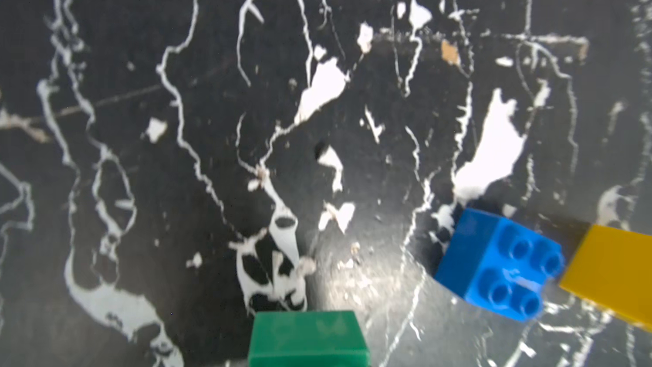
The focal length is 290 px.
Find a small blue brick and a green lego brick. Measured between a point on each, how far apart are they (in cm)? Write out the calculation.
Small blue brick: pixel (498, 263), depth ≈ 10.4 cm
Green lego brick: pixel (307, 354), depth ≈ 7.6 cm
Difference in the image plane ≈ 7.1 cm
Depth difference = 10.4 - 7.6 = 2.8 cm
Straight-line distance = √(difference in the image plane² + depth difference²) = √(7.1² + 2.8²) = 7.6 cm
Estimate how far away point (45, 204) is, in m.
0.09
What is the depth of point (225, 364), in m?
0.11
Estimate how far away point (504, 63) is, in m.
0.11
